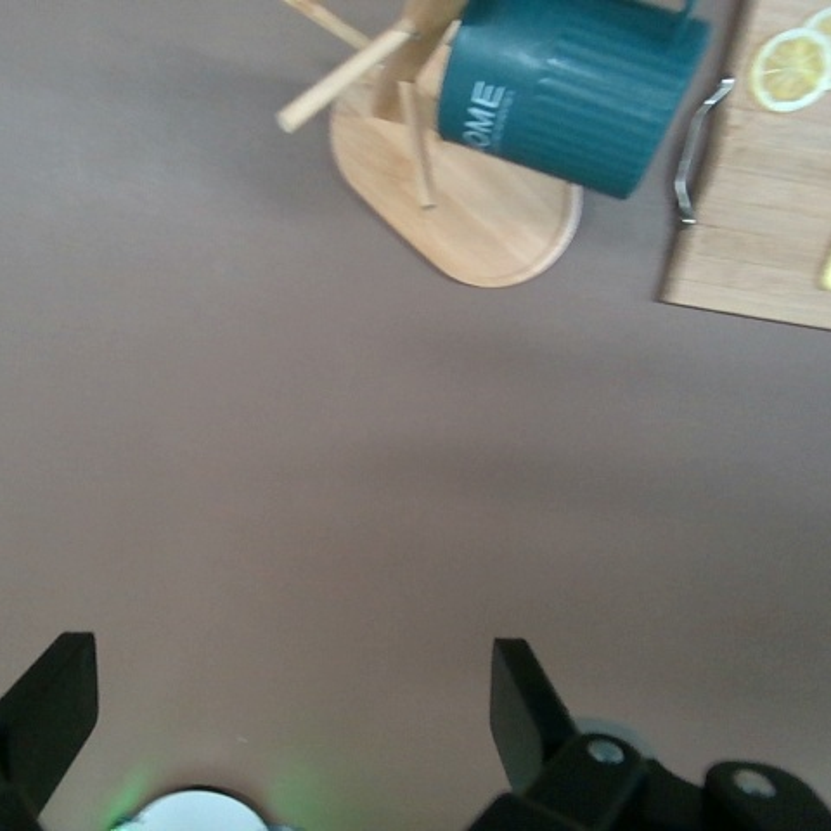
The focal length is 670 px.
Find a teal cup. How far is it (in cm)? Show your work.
Location: (565, 87)
Edges: (458, 32), (677, 106)
Span in the image = √((677 − 458)² + (106 − 32)²) = 231 px
True span ≈ 9.6 cm
Depth = focal length × true span ÷ span in the image = 670 × 9.6 ÷ 231 = 27.8 cm
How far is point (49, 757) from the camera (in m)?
0.127
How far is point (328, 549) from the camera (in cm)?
62.2
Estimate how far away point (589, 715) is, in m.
0.680
